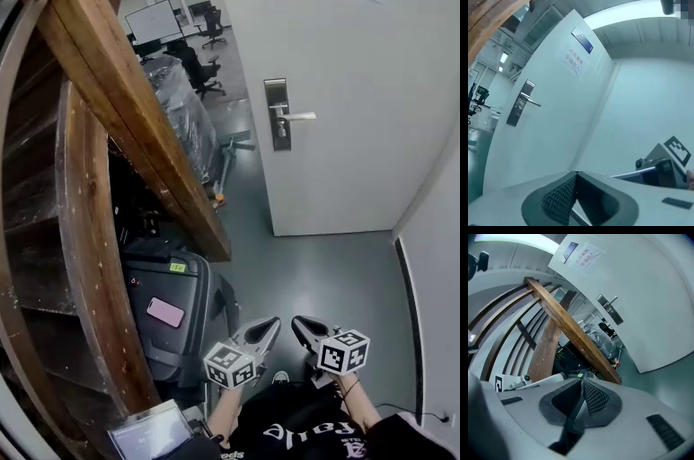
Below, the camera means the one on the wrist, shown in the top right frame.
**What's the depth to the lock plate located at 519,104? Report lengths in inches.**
~23.3 inches

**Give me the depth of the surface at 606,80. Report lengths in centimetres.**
~121.9 centimetres

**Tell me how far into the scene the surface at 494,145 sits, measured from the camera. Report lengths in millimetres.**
~487 millimetres

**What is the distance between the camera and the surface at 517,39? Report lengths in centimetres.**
~185.2 centimetres

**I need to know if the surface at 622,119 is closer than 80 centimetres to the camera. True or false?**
false

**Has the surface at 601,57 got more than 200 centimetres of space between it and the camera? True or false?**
false

